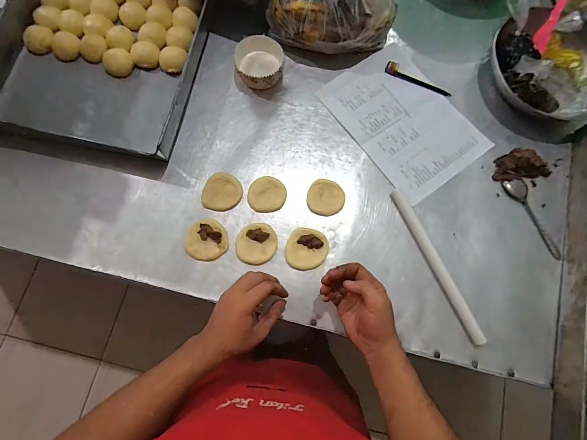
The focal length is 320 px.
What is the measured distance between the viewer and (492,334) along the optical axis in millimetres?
537

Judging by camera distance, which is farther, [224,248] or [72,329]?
[72,329]

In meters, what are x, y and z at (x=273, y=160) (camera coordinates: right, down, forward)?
(-0.037, -0.111, 0.605)

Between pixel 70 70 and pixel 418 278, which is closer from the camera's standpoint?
pixel 418 278

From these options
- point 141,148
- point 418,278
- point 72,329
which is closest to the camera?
point 418,278

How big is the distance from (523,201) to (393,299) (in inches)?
11.90

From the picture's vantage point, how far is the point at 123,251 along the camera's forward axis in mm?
549

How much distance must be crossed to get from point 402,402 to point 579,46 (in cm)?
77.3

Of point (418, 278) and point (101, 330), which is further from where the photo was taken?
point (101, 330)

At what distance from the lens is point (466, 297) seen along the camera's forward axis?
21.80 inches

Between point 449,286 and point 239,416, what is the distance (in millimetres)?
391

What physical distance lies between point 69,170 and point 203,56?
33.8 cm

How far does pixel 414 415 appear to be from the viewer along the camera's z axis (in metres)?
0.396

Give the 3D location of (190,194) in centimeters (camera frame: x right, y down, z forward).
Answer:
(-18.4, -4.6, 57.9)

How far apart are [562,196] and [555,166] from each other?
0.059m

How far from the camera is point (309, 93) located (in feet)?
2.119

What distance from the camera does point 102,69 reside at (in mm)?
635

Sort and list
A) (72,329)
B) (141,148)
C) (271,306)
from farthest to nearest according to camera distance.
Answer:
(72,329), (141,148), (271,306)

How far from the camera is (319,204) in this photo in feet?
1.880

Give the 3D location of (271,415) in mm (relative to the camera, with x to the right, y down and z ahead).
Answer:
(-23, 202, 334)

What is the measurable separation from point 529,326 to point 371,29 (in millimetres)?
598

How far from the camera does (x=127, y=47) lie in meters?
0.638

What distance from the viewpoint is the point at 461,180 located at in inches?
23.64
